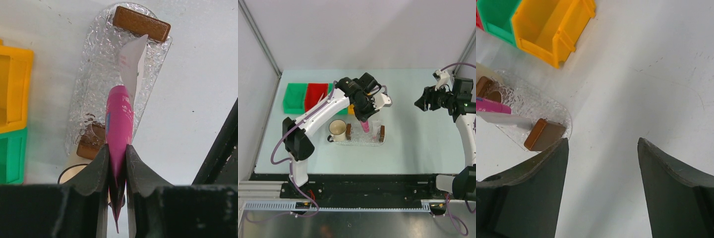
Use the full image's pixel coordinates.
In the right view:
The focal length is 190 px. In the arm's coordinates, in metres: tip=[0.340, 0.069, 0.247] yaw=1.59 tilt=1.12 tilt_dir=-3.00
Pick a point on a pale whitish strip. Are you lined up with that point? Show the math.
Pale whitish strip: at (508, 119)
Spot straight below the gripper: (634, 154)
Error right in the image ~ -0.181 m
Error up in the image ~ 0.049 m
Image right, in the arm's axes = (cos(yaw), sin(yaw)) = (cos(1.59), sin(1.59)) = (-0.019, 1.000)
Image up, in the arm's axes = (-sin(yaw), cos(yaw)) = (-1.000, -0.019)
Move = error right * image right + error up * image up = -0.181 * (-0.019, 1.000) + 0.049 * (-1.000, -0.019) = (-0.046, -0.182) m
New position = tip + move = (0.340, 0.069) + (-0.046, -0.182) = (0.294, -0.113) m
Length of the move = sqrt((-0.046)**2 + (-0.182)**2) = 0.188 m
Lined up (within 0.02 m)? 0.188 >= 0.02, so no
